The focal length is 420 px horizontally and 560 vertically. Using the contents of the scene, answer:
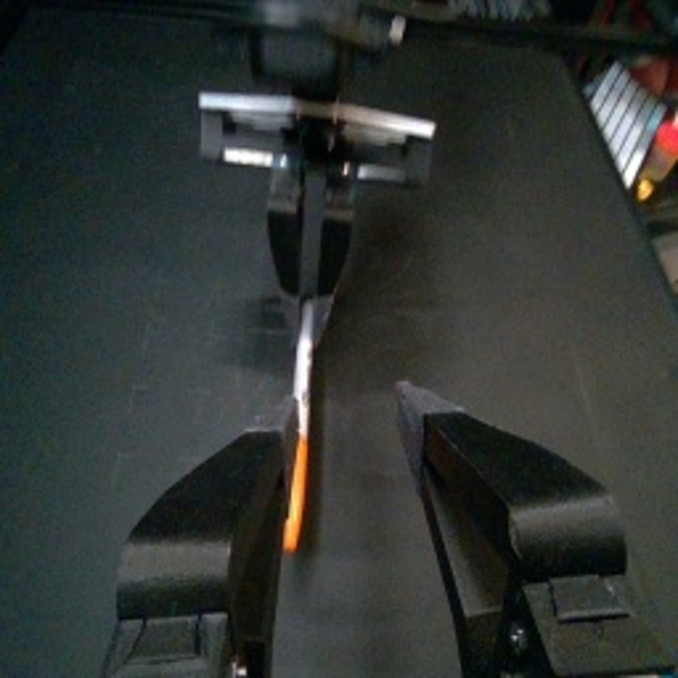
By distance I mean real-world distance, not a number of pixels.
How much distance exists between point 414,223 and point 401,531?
21.7 centimetres

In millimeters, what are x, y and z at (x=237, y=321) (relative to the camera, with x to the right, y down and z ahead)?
(-81, -13, 334)

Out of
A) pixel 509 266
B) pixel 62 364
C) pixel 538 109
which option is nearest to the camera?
pixel 62 364

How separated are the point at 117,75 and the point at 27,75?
95 mm

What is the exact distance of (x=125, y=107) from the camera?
17.28 inches

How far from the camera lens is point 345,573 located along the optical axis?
0.867 ft

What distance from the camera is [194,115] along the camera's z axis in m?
0.440

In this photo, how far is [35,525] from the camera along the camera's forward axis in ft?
0.856

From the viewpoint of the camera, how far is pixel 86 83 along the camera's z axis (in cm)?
45.3

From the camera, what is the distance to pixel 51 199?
1.235ft

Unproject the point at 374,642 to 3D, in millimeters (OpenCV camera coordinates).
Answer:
(22, 135, 249)

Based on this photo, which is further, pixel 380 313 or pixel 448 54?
pixel 448 54

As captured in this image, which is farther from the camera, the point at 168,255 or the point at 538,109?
the point at 538,109

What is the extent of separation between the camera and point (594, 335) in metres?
0.352

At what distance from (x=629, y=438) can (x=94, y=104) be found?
55.6 cm

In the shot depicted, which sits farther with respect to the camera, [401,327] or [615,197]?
[615,197]

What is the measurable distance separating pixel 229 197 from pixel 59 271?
5.92 inches

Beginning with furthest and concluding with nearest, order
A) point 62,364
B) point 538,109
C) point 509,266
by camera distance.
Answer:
point 538,109 > point 509,266 > point 62,364

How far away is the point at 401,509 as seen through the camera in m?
0.283

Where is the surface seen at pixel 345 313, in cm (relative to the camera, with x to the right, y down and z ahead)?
(0.6, -1.9, 34.8)

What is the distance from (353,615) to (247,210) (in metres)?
0.271

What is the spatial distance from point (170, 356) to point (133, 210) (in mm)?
130

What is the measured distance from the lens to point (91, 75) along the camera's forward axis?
460 mm
